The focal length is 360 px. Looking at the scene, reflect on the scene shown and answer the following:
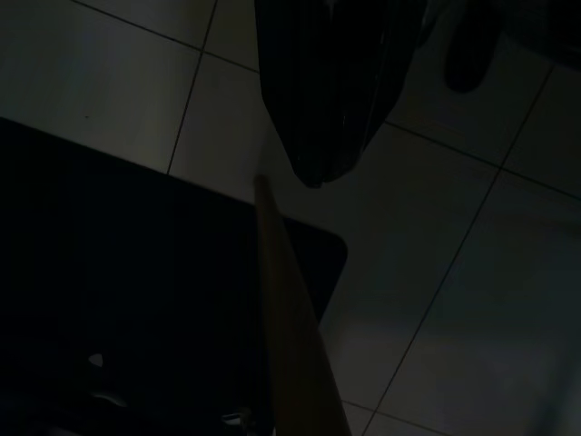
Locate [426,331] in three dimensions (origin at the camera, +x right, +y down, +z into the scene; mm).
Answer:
(293, 229, 770)

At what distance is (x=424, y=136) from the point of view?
65.0 centimetres

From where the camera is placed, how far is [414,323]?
0.765 m

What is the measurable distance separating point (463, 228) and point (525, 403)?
1.572 feet

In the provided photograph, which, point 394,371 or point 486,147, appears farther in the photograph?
point 394,371

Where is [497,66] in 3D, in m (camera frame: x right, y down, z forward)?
(0.355, -0.268, 0.610)

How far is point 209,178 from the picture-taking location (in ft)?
2.254

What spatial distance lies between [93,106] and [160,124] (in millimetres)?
127

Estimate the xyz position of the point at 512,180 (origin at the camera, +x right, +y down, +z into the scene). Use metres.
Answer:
(0.414, -0.081, 0.664)

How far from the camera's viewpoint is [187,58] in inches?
24.95

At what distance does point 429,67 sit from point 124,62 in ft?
1.758

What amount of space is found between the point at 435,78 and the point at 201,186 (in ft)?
1.522

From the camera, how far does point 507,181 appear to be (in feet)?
2.181

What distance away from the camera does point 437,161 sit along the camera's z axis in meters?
0.662

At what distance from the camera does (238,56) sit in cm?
62.8

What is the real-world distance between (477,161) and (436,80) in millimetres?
165

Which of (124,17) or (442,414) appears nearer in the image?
(124,17)

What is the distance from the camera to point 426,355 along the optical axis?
787mm

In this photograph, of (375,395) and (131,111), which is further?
(375,395)

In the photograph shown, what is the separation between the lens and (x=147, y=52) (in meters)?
0.634

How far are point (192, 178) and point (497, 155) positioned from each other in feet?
1.854
